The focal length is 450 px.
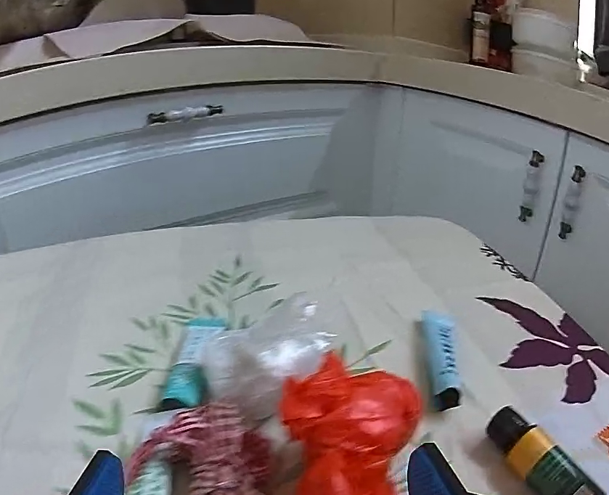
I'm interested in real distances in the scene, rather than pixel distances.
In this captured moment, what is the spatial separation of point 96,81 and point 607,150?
28.36 inches

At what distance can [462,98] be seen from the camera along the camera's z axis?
2.381 ft

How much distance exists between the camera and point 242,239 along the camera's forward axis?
39.9 cm

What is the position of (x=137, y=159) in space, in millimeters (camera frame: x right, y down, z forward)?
(-245, -141, 630)

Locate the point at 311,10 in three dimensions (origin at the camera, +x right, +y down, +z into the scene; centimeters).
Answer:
(3.1, -66.1, 110.8)

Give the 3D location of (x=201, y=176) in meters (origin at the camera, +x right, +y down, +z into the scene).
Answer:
(-0.164, -0.119, 0.709)

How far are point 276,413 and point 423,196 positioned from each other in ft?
2.370

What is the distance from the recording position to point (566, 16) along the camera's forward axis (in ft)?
3.133

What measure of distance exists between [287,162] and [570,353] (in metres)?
0.624

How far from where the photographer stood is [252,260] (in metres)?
0.361

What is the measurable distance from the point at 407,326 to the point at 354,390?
0.428 ft

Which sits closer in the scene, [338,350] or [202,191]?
[338,350]

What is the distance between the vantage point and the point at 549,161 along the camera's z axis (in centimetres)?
62.4

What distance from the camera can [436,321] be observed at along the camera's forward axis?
27.4 centimetres

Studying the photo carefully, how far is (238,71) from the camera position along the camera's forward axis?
0.664 m

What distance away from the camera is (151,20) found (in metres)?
0.648

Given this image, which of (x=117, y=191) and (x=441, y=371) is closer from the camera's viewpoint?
(x=441, y=371)

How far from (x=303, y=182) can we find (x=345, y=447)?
732mm

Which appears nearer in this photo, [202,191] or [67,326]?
[67,326]

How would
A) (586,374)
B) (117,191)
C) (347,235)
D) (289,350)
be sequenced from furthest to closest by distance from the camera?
(117,191) > (347,235) > (586,374) > (289,350)

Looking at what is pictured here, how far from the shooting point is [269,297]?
312mm

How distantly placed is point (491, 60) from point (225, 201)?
2.541ft

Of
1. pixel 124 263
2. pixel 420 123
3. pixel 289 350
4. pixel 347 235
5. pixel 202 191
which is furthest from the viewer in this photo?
pixel 420 123
